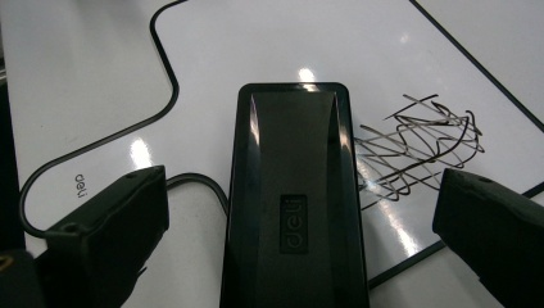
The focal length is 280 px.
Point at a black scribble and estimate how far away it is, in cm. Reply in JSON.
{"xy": [404, 157], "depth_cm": 14.0}
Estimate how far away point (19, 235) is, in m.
0.136
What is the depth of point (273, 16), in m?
0.183
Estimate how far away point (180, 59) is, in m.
0.173
